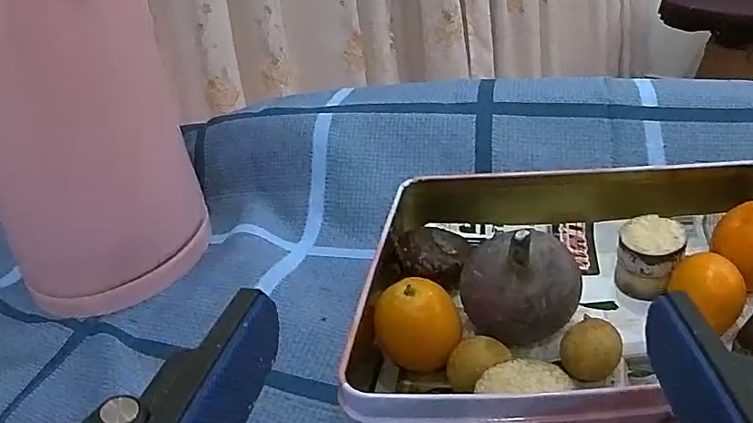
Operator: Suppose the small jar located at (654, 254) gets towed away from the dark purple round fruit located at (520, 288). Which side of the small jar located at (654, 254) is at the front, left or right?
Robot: right
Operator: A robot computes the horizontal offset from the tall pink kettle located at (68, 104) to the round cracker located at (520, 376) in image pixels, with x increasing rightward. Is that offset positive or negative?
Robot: positive
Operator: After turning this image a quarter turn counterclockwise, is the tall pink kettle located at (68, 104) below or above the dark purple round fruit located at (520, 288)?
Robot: below
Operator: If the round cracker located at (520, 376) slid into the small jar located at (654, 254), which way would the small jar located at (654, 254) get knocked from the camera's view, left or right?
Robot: right
